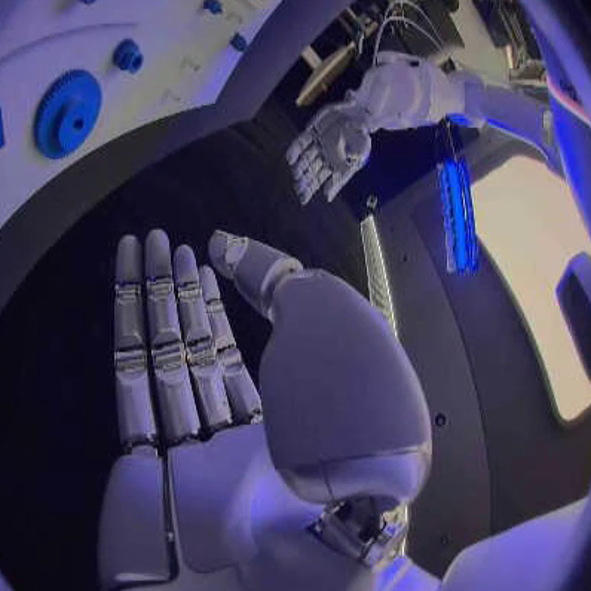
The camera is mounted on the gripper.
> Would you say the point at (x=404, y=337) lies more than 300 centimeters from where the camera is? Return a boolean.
false
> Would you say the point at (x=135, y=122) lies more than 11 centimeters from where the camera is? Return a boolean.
true
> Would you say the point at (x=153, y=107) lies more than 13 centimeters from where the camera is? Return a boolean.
true
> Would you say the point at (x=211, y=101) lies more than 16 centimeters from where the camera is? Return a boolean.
true
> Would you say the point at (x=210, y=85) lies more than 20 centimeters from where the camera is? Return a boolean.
true
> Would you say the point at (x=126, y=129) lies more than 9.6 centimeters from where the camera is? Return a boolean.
true
